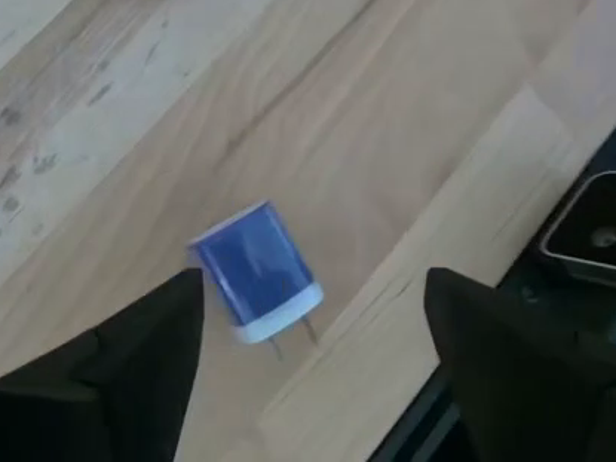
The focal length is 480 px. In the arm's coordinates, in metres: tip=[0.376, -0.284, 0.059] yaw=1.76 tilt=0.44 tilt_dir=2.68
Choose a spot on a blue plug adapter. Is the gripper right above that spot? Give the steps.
Blue plug adapter: at (256, 272)
Where the gripper would land: (276, 267)
Offset right in the image ≈ -0.006 m
Offset up in the image ≈ -0.001 m
Image right, in the arm's axes = (cos(yaw), sin(yaw)) = (cos(1.76), sin(1.76)) = (-0.188, 0.982)
Image up, in the arm's axes = (-sin(yaw), cos(yaw)) = (-0.982, -0.188)
Move = offset right × image right + offset up × image up = -0.006 × (-0.188, 0.982) + (-0.001) × (-0.982, -0.188) = (0.002, -0.006) m
Target = tip + move = (0.376, -0.284) + (0.002, -0.006) = (0.378, -0.290) m
Length of the move = √(0.002² + (-0.006)²) = 0.006 m
Lined up (within 0.02 m)? 0.006 < 0.02, so yes
